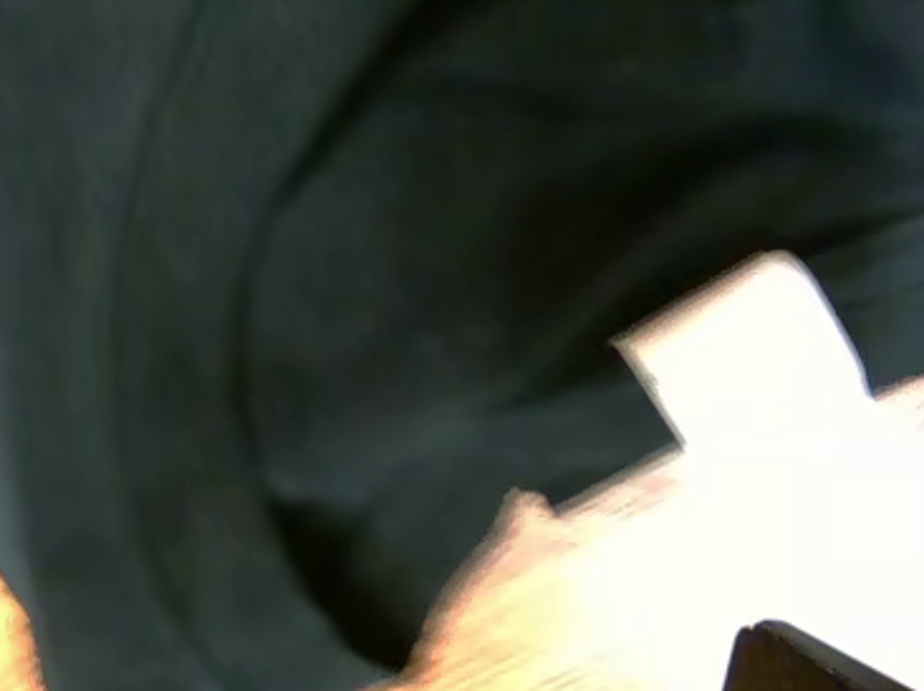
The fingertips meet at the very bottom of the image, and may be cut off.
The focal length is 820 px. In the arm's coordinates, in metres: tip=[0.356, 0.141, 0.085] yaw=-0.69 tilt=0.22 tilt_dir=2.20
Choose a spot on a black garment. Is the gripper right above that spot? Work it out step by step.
Black garment: pixel (236, 185)
Spot straight below the gripper: (432, 374)
Offset right in the image ≈ -0.043 m
Offset up in the image ≈ 0.038 m
Image right, in the arm's axes = (cos(yaw), sin(yaw)) = (cos(-0.69), sin(-0.69)) = (0.771, -0.637)
Image up, in the arm's axes = (-sin(yaw), cos(yaw)) = (0.637, 0.771)
Move = offset right · image right + offset up · image up = -0.043 · (0.771, -0.637) + 0.038 · (0.637, 0.771) = (-0.009, 0.057) m
New position = tip + move = (0.356, 0.141) + (-0.009, 0.057) = (0.347, 0.198) m
Distance to move = √((-0.009)² + 0.057²) = 0.058 m
Lined up (within 0.02 m)? 0.058 ≥ 0.02, so no
